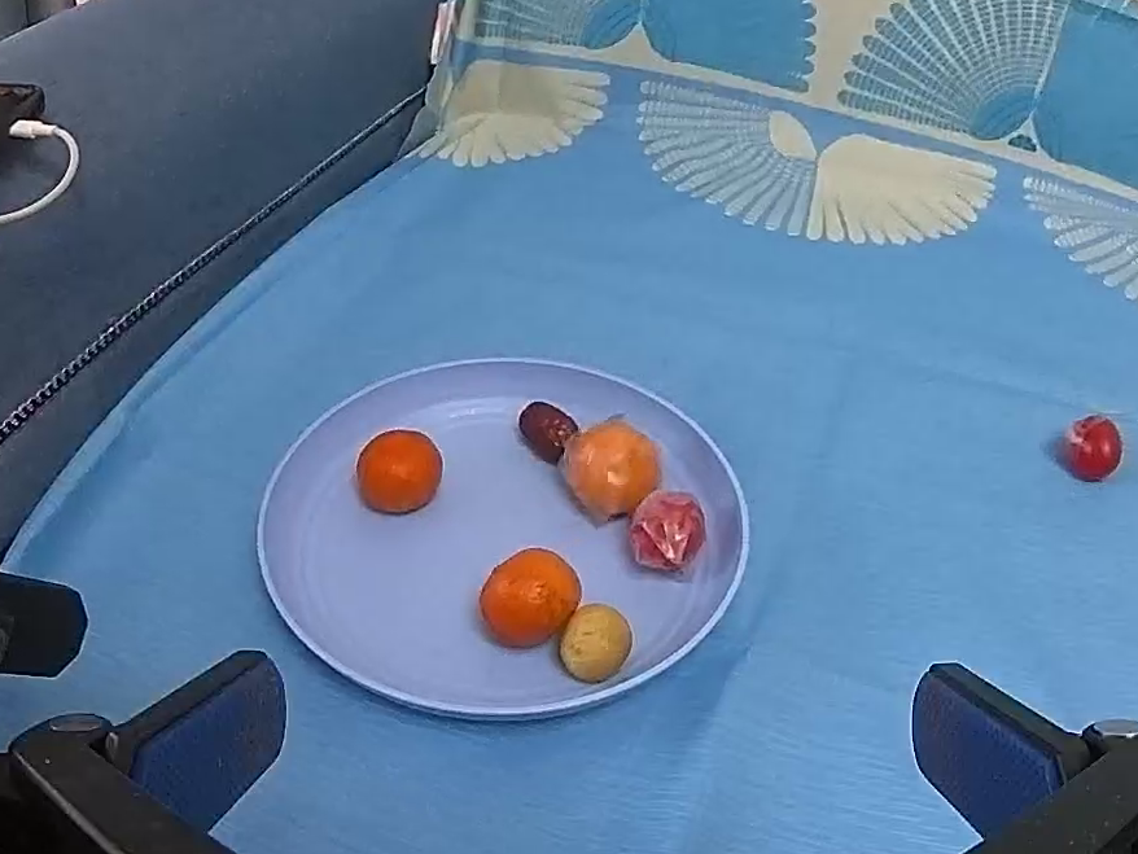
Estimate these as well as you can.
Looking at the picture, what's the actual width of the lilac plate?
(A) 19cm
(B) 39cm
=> A
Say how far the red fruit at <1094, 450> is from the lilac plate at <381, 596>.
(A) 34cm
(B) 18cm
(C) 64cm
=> A
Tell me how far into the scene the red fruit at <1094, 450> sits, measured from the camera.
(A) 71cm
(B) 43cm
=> B
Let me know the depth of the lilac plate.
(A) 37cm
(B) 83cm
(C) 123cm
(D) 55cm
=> A
